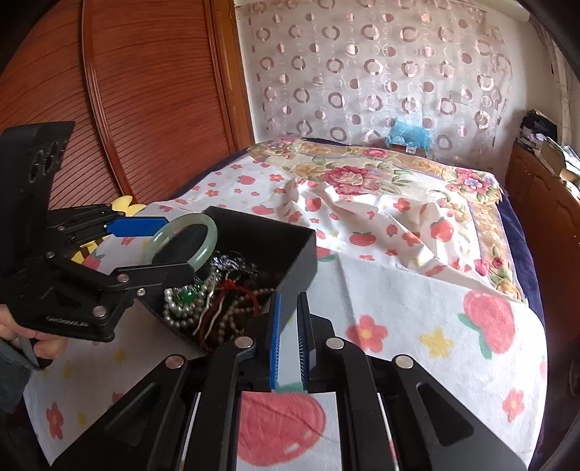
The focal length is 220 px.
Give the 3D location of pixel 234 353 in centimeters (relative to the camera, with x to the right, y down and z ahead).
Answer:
(-1.9, 3.8, 7.0)

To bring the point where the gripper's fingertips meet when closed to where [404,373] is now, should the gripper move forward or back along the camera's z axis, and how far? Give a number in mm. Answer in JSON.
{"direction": "back", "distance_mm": 71}

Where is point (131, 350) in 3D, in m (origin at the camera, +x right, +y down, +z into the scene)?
(-0.160, 0.107, 0.165)

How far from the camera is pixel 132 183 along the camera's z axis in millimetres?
721

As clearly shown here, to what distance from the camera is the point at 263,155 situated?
1.098m

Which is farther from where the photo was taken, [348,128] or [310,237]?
[348,128]

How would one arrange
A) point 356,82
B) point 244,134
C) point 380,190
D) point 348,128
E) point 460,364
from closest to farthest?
point 460,364 < point 380,190 < point 356,82 < point 348,128 < point 244,134

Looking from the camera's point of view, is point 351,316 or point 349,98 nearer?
point 351,316

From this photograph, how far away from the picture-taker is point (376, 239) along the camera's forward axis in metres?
0.599

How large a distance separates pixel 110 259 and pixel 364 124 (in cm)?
190.1

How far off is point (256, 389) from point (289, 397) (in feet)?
0.307

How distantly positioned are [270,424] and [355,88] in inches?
77.16

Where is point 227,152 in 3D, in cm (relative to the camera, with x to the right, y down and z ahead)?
(-35.8, -52.9, 118.2)

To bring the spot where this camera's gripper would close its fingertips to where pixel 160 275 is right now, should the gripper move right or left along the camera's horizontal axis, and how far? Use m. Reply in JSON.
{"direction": "left", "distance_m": 0.078}

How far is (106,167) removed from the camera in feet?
2.010

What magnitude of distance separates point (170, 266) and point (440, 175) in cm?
116.0

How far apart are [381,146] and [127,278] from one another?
1.971m

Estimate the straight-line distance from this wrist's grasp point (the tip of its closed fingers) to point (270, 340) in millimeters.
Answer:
48

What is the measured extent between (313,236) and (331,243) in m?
0.431

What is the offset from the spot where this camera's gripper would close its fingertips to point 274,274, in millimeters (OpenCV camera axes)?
(-13, -10, 63)

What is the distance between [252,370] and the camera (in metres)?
0.068

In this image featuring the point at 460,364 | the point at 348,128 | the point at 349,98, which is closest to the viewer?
the point at 460,364

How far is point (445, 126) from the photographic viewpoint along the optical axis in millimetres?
1242

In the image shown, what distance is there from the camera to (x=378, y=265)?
0.707 ft

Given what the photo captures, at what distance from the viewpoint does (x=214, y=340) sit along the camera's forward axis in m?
0.159

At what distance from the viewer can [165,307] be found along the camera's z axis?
0.194 m
